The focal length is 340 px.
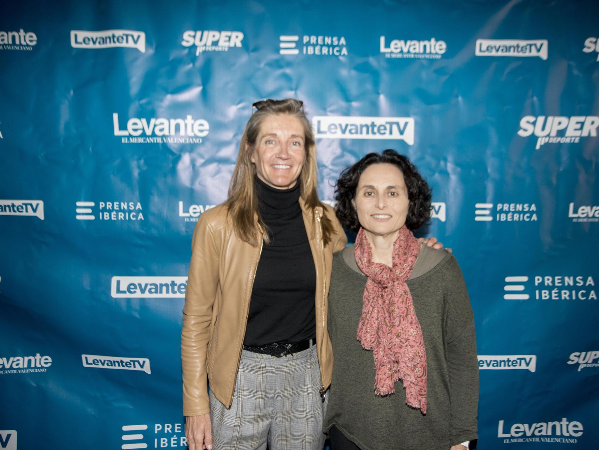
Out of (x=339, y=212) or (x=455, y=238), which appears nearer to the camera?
(x=339, y=212)

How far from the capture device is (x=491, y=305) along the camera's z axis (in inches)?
81.5

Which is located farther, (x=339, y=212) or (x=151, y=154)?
(x=151, y=154)

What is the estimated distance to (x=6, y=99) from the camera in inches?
79.6

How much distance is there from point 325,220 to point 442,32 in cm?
138

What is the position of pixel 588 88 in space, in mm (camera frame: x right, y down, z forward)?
(1686, -796, 1970)

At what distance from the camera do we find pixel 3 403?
214cm

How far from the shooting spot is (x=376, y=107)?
1993 mm

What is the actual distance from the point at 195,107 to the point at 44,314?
5.06ft

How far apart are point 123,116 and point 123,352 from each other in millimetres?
1416

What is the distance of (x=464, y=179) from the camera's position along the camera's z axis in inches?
79.6

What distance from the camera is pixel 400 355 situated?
1.17m

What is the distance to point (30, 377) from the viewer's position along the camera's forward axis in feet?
6.95

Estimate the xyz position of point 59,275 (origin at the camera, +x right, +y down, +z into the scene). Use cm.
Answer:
(-144, 30, 207)

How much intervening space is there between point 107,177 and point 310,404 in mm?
1697

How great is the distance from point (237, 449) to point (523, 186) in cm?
204

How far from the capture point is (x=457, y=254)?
206cm

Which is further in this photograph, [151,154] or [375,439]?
[151,154]

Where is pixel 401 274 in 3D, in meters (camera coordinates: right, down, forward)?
(0.37, 0.18, 1.21)

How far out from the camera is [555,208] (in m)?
2.01

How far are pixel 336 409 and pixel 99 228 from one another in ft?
5.52
